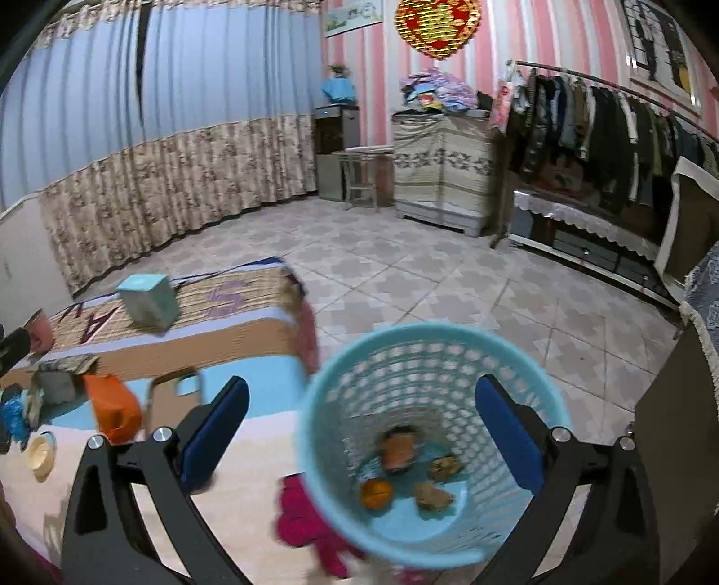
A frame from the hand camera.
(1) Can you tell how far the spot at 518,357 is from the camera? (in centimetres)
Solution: Roughly 25.8 centimetres
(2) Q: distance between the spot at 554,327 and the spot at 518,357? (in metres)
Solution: Roughly 1.034 metres
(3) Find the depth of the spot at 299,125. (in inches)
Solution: Roughly 98.0 inches
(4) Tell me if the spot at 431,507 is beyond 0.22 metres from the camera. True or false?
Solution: True
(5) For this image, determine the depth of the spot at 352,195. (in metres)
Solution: Roughly 2.642 metres
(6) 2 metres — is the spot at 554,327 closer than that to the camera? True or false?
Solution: True
